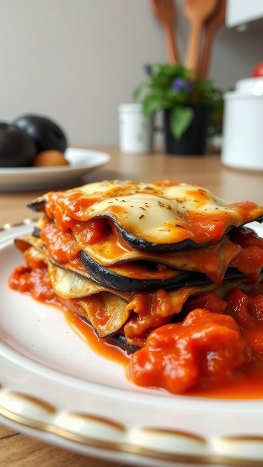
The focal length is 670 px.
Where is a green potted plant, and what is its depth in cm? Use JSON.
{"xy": [181, 105], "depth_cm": 123.3}
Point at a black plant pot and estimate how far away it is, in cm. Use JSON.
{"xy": [191, 134], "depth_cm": 127.4}
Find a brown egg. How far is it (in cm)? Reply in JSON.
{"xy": [49, 158], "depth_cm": 96.4}
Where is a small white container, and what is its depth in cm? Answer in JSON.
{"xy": [134, 130], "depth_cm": 135.1}
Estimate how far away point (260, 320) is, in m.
0.651
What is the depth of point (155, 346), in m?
0.618
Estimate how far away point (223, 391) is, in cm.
60.6
